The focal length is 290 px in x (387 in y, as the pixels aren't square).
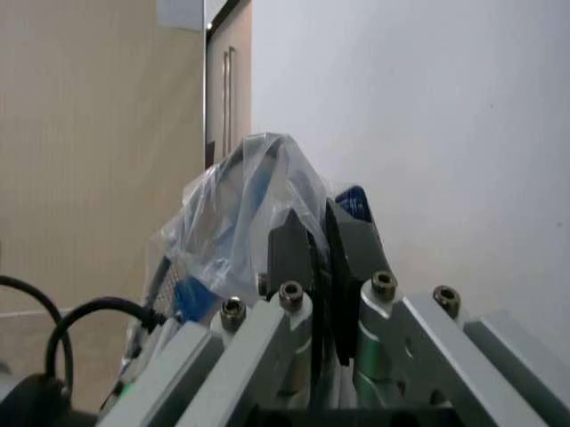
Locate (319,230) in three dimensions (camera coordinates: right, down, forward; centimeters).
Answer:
(1.7, 0.5, 12.9)

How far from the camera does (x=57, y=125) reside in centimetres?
172.2

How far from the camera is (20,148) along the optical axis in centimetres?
165.2

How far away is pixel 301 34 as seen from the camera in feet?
2.406

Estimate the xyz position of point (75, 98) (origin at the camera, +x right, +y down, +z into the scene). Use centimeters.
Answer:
(-125.8, -53.4, 175.2)

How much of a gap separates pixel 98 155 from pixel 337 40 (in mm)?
1741

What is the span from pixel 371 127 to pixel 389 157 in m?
0.062

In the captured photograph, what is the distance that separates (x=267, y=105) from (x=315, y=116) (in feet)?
0.707

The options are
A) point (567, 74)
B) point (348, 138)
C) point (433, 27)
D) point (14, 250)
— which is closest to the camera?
point (567, 74)

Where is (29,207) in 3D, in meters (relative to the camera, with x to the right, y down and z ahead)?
(-1.476, -0.032, 1.683)

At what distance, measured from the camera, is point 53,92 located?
5.598 feet

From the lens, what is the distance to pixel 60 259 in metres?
1.762

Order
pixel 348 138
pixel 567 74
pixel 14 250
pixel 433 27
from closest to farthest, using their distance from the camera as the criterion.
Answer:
pixel 567 74
pixel 433 27
pixel 348 138
pixel 14 250

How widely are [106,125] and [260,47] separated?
140.6 cm

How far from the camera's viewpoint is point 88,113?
1.785 metres

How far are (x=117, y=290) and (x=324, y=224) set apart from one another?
2122 millimetres

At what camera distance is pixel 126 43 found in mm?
1856

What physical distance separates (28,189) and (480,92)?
216.9cm

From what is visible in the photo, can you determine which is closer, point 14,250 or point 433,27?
point 433,27

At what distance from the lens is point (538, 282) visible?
0.359m

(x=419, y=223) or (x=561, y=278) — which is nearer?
(x=561, y=278)

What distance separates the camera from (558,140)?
13.68 inches

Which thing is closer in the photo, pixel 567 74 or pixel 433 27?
pixel 567 74
